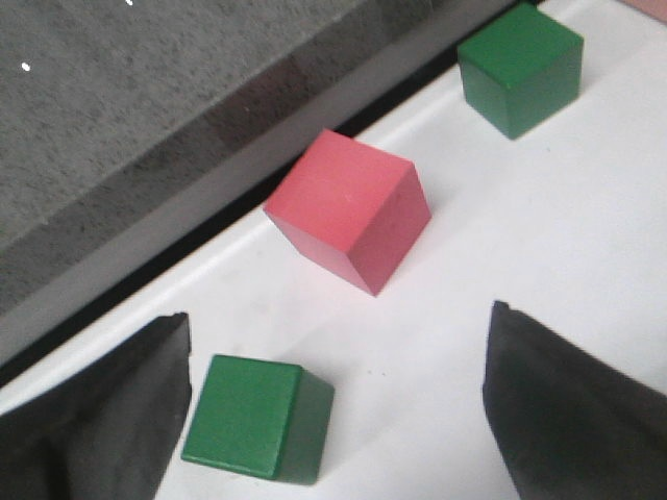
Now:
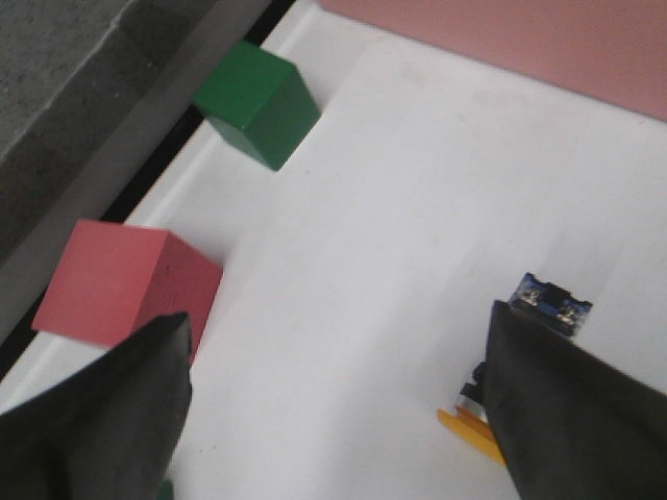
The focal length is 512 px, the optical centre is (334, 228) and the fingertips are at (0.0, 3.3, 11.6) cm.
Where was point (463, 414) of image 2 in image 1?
out of view
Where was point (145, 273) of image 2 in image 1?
[381, 194]
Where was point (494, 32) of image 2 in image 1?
out of view
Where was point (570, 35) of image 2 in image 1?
out of view
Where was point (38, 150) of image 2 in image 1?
[311, 55]
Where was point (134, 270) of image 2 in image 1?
[371, 188]
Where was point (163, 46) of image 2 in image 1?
out of view
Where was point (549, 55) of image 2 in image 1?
out of view
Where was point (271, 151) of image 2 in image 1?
[517, 119]
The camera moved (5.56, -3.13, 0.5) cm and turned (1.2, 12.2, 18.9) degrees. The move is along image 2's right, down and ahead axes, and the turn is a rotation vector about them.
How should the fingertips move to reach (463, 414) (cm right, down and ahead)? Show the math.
Match in image 1: out of view, so can't triangulate
Estimated depth ≈ 21.5 cm
Right of the camera = (x − centre x) × depth / focal length = (463 − 334) × 21.5 / 512 = 5.4 cm
Down from the camera = (y − centre y) × depth / focal length = (414 − 228) × 21.5 / 512 = 7.8 cm
Offset = (right, down, depth) − fingertips = (5.4, 7.8, 21.5) − (0.0, 3.3, 11.6) = (5.4, 4.5, 9.9) cm
Between the fingers? no
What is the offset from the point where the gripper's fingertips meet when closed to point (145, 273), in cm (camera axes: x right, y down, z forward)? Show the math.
Match in image 1: (381, 194)
Lens distortion: small
Corrected for the turn = (381, 194) rotated by (-1.2, -12.2, -18.9) degrees = (262, 209)
Shift in x = 262 − 145 = 117 px
Pixels from centre = 262 − 334 = -72 px
Depth = (focal length × move right − pixels from centre × move ahead) / shift = (512 × 5.56 − (-72) × 0.5) / 117 = (2846.72 − (-36)) / 117 = 2882.72 / 117 = 24.6 cm
Right of the camera = (x − centre x) × depth / focal length = (145 − 334) × 24.6 / 512 = -9.1 cm
Down from the camera = (y − centre y) × depth / focal length = (273 − 228) × 24.6 / 512 = 2.2 cm
Offset = (right, down, depth) − fingertips = (-9.1, 2.2, 24.6) − (0.0, 3.3, 11.6) = (-9.1, -1.1, 13.0) cm
Between the fingers? no
